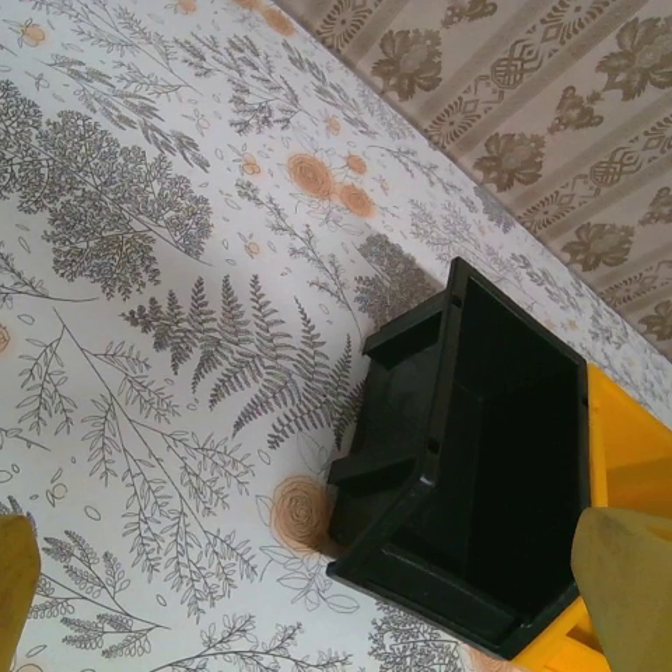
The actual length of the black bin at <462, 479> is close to 18.1 centimetres.
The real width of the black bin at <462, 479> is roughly 12.7 centimetres.
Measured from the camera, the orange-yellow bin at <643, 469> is 37.5 centimetres away.
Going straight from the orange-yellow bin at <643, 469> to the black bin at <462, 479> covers 13.6 centimetres.
